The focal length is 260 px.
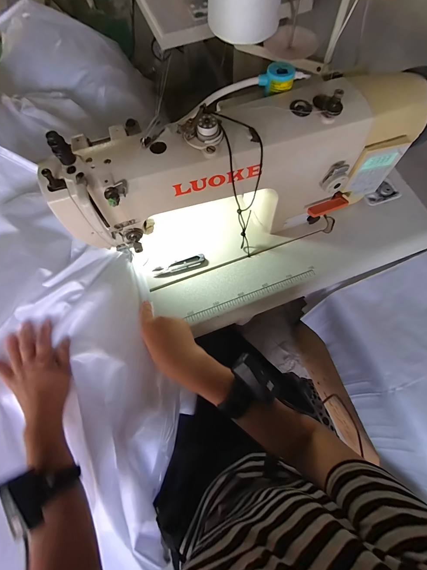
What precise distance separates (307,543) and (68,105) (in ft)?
4.69

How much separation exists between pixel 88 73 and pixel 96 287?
4.042ft

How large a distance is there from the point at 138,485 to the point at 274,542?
1.006 ft

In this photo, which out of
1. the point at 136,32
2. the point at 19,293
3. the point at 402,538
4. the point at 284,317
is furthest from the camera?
the point at 136,32

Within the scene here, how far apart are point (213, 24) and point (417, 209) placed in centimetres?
64.5

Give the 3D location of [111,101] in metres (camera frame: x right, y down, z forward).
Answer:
(-0.454, -0.825, 1.200)

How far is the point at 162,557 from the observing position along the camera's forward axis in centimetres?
49.9

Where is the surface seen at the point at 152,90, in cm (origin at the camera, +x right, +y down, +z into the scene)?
(-37.0, -120.5, 164.3)

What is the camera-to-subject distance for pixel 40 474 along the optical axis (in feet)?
1.15

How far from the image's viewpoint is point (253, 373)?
13.46 inches

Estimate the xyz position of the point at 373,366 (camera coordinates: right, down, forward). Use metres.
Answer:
(0.428, 0.216, 0.656)

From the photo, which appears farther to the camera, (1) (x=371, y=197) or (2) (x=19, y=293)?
(1) (x=371, y=197)

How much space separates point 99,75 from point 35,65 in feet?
0.89

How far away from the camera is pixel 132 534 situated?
17.96 inches

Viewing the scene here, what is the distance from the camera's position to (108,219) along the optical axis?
0.36m

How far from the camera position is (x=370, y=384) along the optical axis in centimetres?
66.1

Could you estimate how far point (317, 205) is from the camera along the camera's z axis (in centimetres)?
47.8

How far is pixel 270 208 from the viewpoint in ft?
1.54

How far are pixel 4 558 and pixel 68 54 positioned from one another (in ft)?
5.56

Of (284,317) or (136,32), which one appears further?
(136,32)

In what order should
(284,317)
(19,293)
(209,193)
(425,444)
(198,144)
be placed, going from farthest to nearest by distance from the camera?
(284,317)
(425,444)
(19,293)
(209,193)
(198,144)

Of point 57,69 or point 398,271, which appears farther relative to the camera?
point 57,69

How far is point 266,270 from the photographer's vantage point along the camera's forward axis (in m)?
0.51
